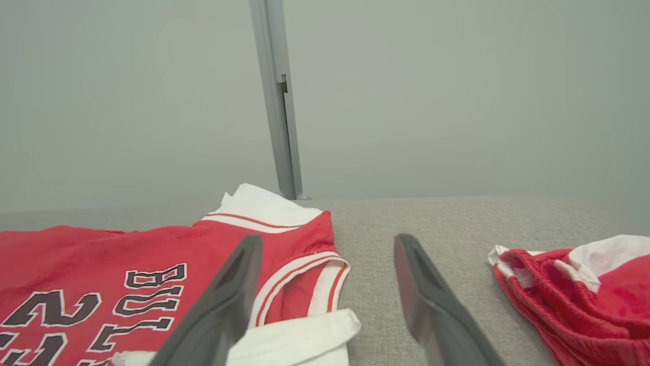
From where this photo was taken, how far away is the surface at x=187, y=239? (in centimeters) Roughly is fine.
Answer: 33 cm
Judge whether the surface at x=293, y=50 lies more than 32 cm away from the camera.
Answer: yes
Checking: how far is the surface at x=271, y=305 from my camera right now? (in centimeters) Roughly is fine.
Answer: 23 cm
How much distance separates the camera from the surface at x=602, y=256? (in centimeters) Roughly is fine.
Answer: 24 cm
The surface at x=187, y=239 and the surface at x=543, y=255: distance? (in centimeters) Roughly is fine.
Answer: 32 cm
